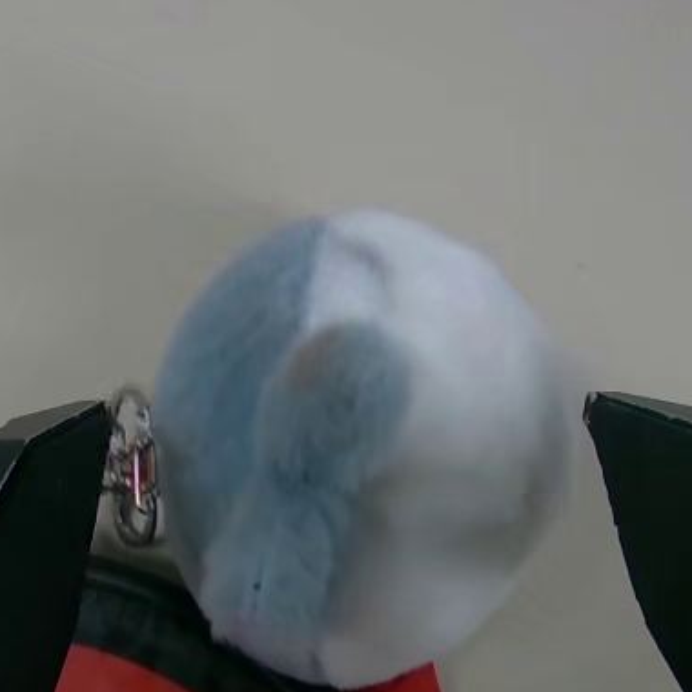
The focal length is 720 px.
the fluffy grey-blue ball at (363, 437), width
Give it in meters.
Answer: 0.061 m
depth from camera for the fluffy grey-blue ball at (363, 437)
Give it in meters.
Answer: 0.079 m
